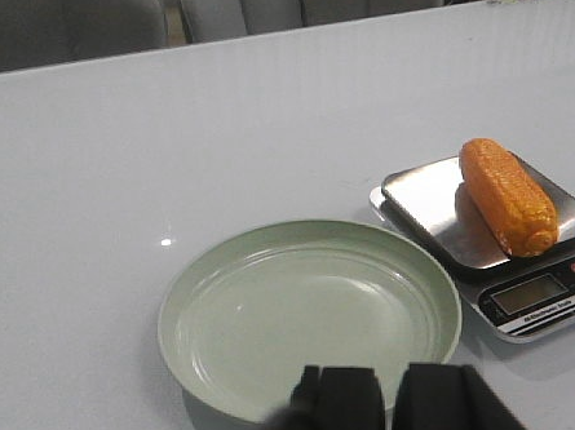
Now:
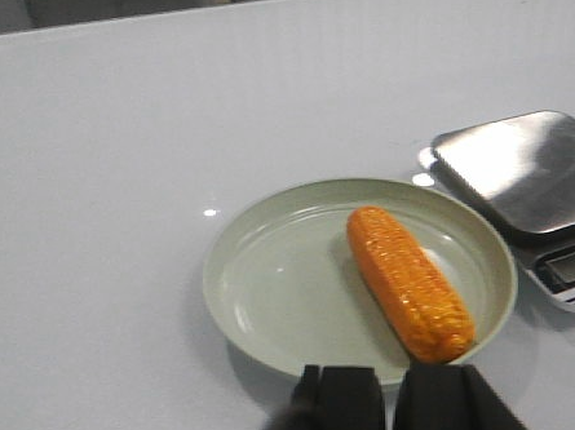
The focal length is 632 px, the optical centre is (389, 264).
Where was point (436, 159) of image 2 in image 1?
[385, 198]
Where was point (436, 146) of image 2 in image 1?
[385, 185]
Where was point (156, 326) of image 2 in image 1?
[115, 374]
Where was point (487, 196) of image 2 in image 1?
[434, 233]
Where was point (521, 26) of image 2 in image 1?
[467, 61]
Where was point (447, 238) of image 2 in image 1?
[399, 276]
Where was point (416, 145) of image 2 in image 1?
[368, 182]
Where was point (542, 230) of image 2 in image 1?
[484, 265]
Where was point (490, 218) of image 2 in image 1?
[436, 255]
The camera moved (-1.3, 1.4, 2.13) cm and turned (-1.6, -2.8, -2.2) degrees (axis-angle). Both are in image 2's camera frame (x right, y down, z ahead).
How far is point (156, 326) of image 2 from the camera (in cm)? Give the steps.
Match in image 1: (115, 374)
Lens distortion: small
Corrected for the turn = (115, 374) rotated by (1.6, 2.8, 2.2) degrees = (148, 344)
Parallax in y = 344 − 326 = 18 px
Pixels from centre = 344 − 264 = 80 px
Depth = (focal length × move down − pixels from centre × move ahead) ÷ parallax = (632 × 1.4 − 80 × 2.13) ÷ 18 = (884.8 − 170.4) ÷ 18 = 714.4 ÷ 18 = 39.7 cm
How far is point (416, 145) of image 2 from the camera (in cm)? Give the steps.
Match in image 1: (368, 182)
Lens distortion: small
Corrected for the turn = (368, 182) rotated by (1.6, 2.8, 2.2) degrees = (402, 164)
Parallax in y = 164 − 145 = 19 px
Pixels from centre = 164 − 264 = -100 px
Depth = (focal length × move down − pixels from centre × move ahead) ÷ parallax = (632 × 1.4 − (-100) × 2.13) ÷ 19 = (884.8 − (-213)) ÷ 19 = 1097.8 ÷ 19 = 57.8 cm
